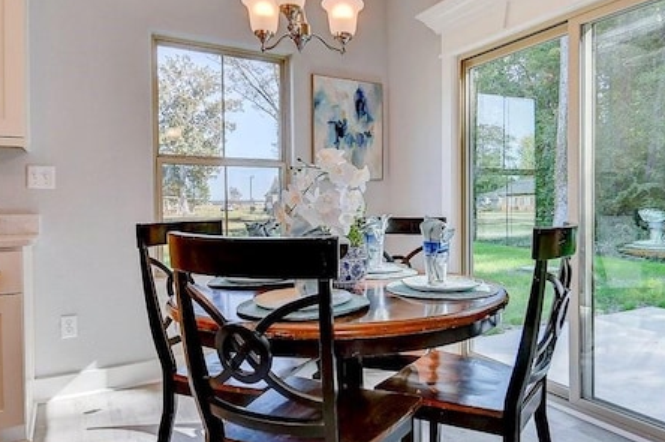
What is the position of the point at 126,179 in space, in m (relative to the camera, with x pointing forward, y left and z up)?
(3.14, 1.19, 0.25)

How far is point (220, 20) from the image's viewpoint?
3.34 meters

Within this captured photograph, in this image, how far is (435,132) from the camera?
3.44 m

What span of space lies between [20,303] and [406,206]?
2394 mm

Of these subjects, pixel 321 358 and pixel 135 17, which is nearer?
pixel 321 358

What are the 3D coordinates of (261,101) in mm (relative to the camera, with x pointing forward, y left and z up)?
(3568, 476, 823)

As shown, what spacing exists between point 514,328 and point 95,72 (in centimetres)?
285

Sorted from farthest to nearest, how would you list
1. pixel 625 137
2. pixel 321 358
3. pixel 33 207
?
1. pixel 33 207
2. pixel 625 137
3. pixel 321 358

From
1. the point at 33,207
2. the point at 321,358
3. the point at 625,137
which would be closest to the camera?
the point at 321,358

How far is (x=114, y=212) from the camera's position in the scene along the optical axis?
10.2 feet

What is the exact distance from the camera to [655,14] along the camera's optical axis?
2103 mm

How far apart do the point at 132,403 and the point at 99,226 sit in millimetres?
991

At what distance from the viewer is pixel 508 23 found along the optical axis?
2753 mm

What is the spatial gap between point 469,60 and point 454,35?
0.19 metres

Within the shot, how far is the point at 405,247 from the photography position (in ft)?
12.4

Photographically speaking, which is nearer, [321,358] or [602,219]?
[321,358]

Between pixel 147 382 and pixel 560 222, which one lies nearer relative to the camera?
pixel 560 222

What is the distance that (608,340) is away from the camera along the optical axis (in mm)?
2385

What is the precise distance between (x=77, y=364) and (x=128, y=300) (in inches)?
16.4

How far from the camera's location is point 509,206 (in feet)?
9.75

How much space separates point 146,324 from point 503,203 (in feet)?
7.40

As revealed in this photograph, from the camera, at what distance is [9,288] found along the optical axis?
7.99 feet

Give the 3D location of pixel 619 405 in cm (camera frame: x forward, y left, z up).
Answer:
(232, -135, -87)
